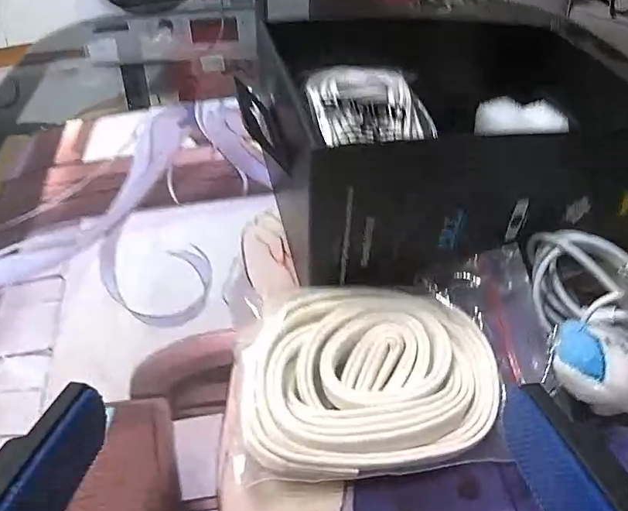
[INFO] the point at (x=138, y=437) camera range: 14.1 centimeters
[INFO] depth at the point at (x=47, y=118): 29.0 centimeters
[INFO] range to the point at (x=109, y=1): 121.1 centimeters
